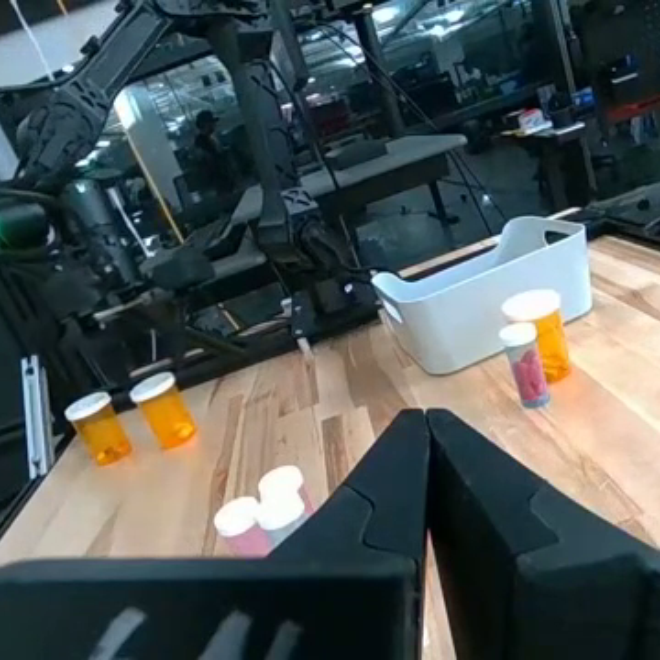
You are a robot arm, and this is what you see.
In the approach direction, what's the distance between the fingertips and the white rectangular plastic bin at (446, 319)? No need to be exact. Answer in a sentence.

Counting only the direction the gripper points, the white rectangular plastic bin is ahead of the jaw tips by 0.40 metres.

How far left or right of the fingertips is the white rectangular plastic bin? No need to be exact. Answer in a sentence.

The arm's lateral step to align the jaws with the white rectangular plastic bin is 0.05 metres right.

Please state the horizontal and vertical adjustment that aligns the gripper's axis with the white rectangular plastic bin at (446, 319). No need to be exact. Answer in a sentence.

To line the gripper up with the white rectangular plastic bin at (446, 319) in its own frame, it should move 0.05 metres right and 0.12 metres down.

